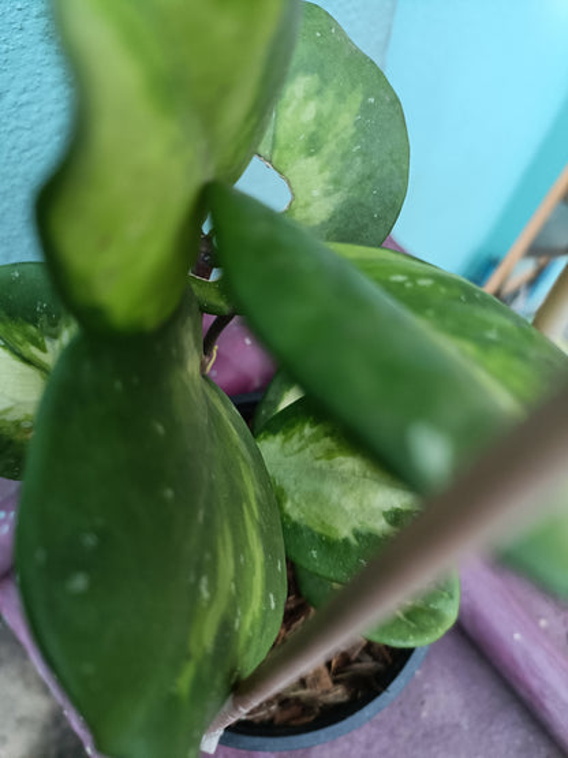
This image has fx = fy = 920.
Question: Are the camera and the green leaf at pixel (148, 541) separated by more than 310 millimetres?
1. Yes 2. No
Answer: 2

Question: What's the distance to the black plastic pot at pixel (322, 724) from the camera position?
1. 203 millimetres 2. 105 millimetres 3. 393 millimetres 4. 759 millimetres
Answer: 3

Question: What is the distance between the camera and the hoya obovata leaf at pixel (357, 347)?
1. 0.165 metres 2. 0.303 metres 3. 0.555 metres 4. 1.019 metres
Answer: 1

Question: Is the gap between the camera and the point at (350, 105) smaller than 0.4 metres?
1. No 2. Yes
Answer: 2

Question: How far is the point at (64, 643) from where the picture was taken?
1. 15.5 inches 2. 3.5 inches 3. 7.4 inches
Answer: 3

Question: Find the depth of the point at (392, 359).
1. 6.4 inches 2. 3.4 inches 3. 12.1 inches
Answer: 1

